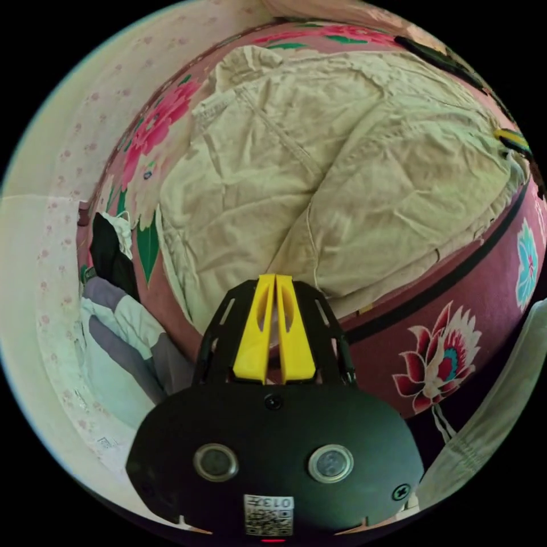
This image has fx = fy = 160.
What's nearer the camera in this picture, the point at (313, 185) or the point at (235, 182)?
=> the point at (313, 185)
How far off is the point at (313, 185) from the point at (265, 171)?
=> 2.5in
dist the point at (131, 285) to the point at (140, 207)?
=> 8.5in
nearer the camera? the point at (131, 285) or the point at (233, 236)
=> the point at (233, 236)
